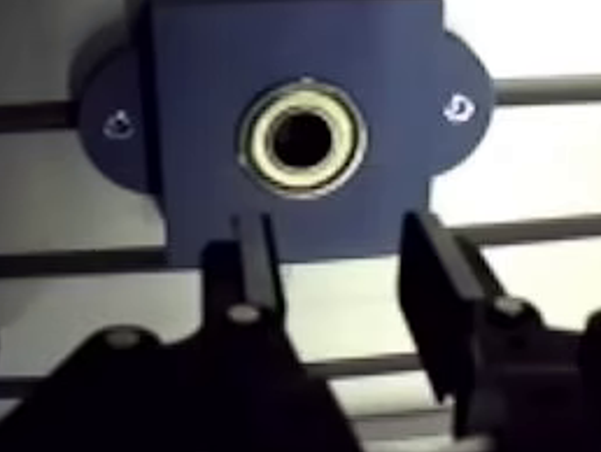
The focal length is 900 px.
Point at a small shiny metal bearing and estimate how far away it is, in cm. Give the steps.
Position in the image: (303, 126)
Endpoints: (259, 182), (347, 95)
Size in the image = √((347 - 259)² + (182 - 95)²) = 124 px
Physical size ≈ 3.3 cm
Distance from the camera = focal length × physical size / size in the image = 900 × 3.3 / 124 = 24.0 cm
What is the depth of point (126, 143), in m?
0.249
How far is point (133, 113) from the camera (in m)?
0.245
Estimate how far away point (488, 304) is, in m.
0.138
